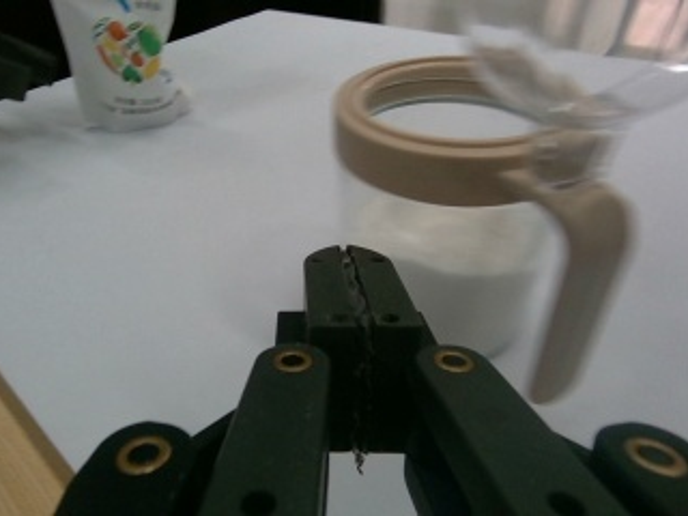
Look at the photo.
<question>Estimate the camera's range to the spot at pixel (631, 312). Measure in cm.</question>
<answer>The spot at pixel (631, 312) sits about 20.8 cm away.</answer>
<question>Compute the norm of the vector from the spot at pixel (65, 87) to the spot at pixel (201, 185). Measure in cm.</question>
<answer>Approximately 25.1 cm.</answer>
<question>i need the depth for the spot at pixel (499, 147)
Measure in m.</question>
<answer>Around 0.126 m.</answer>
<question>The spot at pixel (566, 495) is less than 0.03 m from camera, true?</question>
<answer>no</answer>
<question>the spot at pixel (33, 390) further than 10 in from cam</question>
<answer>no</answer>
